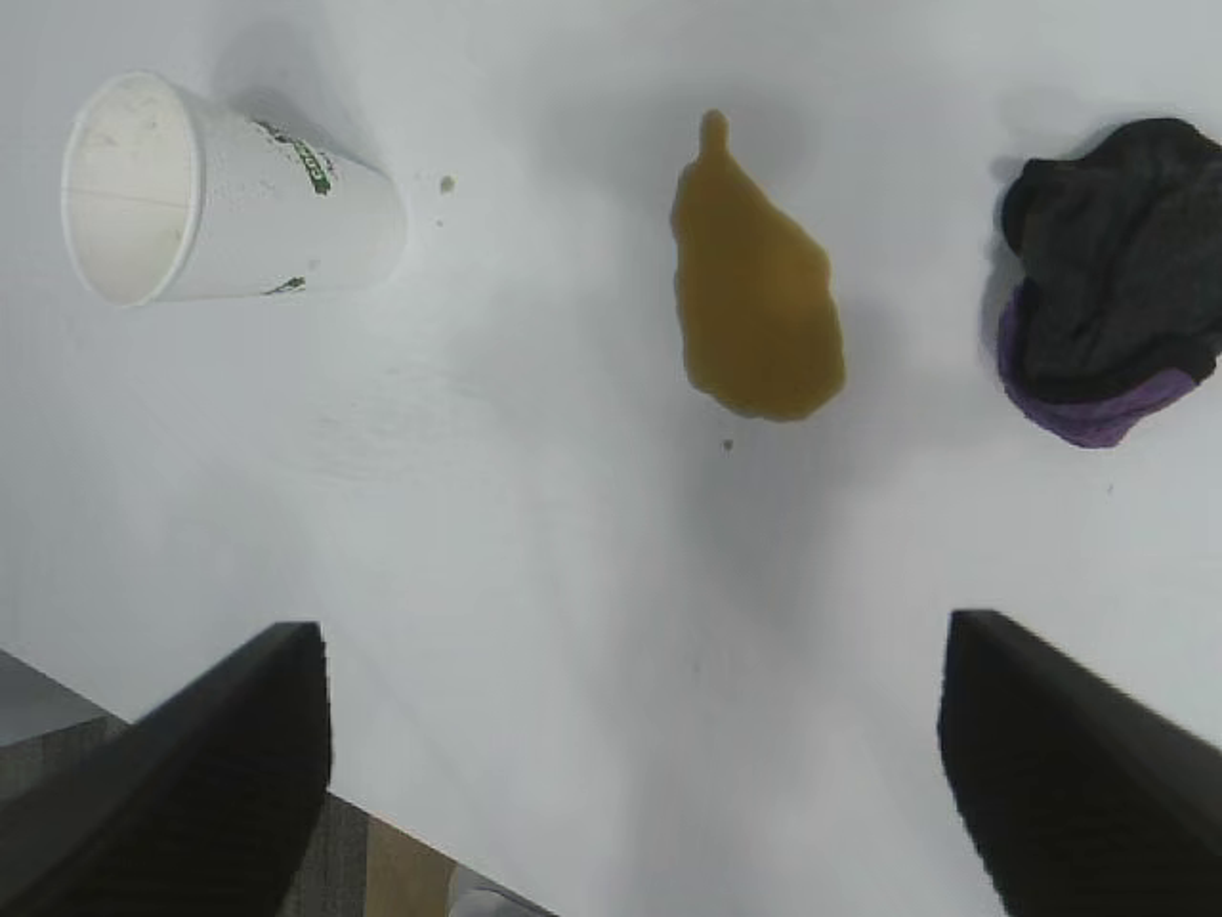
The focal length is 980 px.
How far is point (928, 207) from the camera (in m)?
0.319
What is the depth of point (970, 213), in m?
0.312
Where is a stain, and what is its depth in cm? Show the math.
Pixel: (753, 281)
Opposite edges: (740, 167), (772, 419)
Size in the image = sqrt((772 - 740)^2 + (419 - 167)^2) = 254 px
Physical size ≈ 9.2 cm
Depth = focal length * physical size / size in the image = 980 * 9.2 / 254 = 35.5 cm
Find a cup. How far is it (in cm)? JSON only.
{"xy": [193, 199], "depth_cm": 31.4}
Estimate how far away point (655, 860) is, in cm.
37.5
